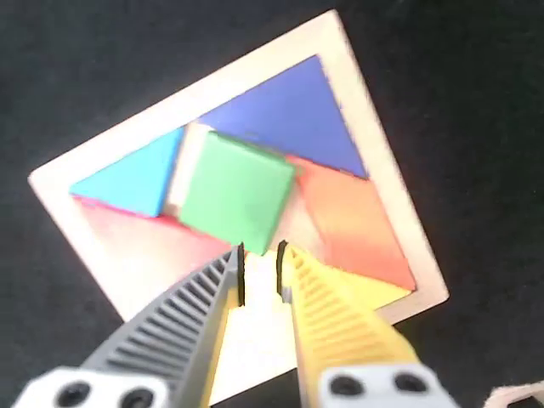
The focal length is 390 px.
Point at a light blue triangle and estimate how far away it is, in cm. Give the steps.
Location: (128, 178)
Edges: (125, 156), (157, 215)
Size in the image = sqrt((157 - 125)**2 + (215 - 156)**2) = 67 px
Physical size ~ 2.5 cm
Distance = focal length * physical size / size in the image = 390 * 2.5 / 67 = 14.6 cm
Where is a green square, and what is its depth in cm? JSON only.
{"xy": [239, 191], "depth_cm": 14.1}
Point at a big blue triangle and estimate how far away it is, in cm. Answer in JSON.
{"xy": [280, 119], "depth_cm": 14.1}
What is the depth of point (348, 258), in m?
0.157
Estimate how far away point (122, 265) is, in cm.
15.4
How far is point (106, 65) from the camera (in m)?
0.139
